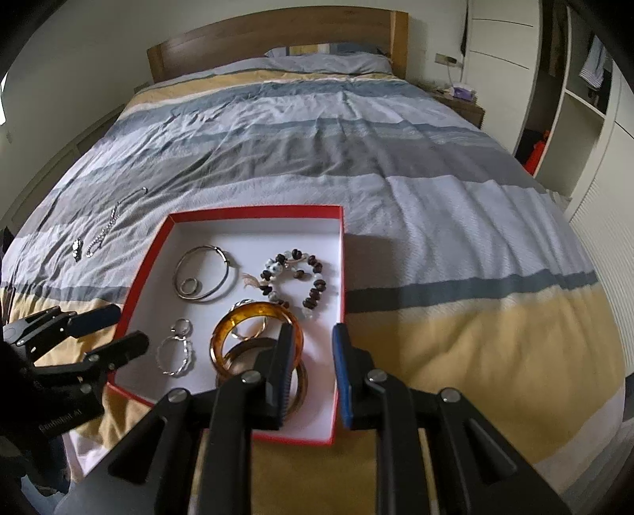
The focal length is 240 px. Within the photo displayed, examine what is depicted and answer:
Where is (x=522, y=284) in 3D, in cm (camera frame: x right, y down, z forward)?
(23.1, 1.9, 19.4)

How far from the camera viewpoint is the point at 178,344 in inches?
7.76

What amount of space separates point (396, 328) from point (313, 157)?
0.292 metres

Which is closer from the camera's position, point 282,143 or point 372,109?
point 282,143

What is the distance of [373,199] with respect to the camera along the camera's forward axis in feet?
0.945

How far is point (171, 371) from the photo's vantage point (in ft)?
0.596

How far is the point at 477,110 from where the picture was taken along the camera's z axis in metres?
1.074

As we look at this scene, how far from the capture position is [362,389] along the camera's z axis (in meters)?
0.075

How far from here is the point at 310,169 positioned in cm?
33.6

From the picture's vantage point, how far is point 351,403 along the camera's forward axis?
6.9 cm

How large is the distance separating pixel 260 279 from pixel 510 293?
10.26 inches

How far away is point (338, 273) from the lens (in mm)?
228

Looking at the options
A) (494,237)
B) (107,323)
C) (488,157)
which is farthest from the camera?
(488,157)

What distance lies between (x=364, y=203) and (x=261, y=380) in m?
0.251

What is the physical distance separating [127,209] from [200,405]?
418 mm

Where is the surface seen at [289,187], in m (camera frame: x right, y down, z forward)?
(-0.032, -0.105, 0.308)

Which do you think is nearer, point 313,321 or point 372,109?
point 313,321
